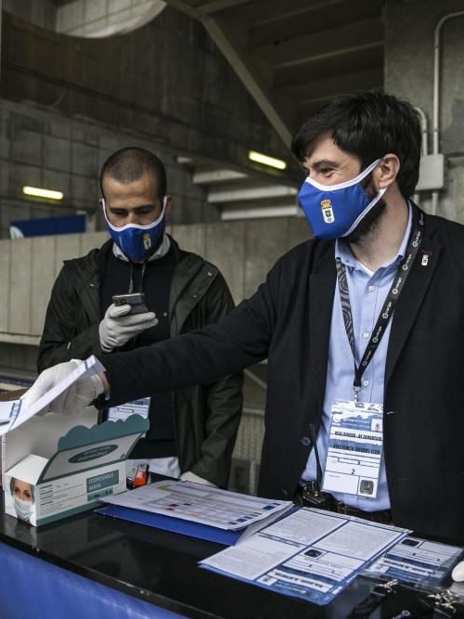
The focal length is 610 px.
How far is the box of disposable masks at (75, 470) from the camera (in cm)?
144.0
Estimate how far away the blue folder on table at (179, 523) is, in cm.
131.3
